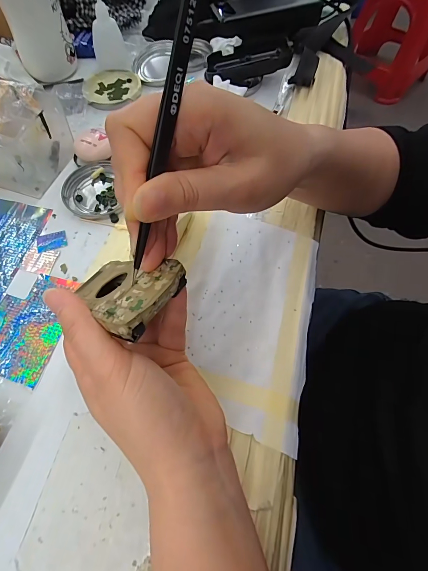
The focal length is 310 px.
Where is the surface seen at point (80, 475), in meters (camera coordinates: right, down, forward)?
(-0.094, 0.131, 0.216)

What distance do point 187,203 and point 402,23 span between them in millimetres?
2324

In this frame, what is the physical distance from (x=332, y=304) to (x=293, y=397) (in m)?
0.248

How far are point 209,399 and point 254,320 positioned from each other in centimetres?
9.8

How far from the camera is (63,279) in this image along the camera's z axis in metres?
0.273

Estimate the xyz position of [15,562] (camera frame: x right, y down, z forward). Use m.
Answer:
(-0.126, 0.172, 0.195)

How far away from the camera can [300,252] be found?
303 millimetres

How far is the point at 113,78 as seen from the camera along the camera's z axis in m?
0.406

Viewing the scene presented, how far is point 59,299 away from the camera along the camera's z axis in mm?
162

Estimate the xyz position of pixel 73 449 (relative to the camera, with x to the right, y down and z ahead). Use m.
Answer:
(-0.103, 0.117, 0.223)

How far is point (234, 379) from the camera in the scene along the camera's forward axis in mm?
249

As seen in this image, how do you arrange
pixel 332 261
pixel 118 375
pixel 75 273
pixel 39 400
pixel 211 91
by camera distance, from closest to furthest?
pixel 211 91
pixel 118 375
pixel 39 400
pixel 75 273
pixel 332 261

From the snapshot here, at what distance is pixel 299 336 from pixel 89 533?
202 mm

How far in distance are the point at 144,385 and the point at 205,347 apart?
108 millimetres

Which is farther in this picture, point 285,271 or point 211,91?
point 285,271

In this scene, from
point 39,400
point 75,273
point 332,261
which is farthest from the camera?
point 332,261

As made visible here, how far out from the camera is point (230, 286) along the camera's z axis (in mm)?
283

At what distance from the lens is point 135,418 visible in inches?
5.92

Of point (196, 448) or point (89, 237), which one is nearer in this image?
point (196, 448)

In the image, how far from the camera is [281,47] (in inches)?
15.66

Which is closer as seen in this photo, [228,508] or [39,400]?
[228,508]

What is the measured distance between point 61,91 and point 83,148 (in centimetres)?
13.4

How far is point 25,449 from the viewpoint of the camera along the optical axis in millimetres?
219
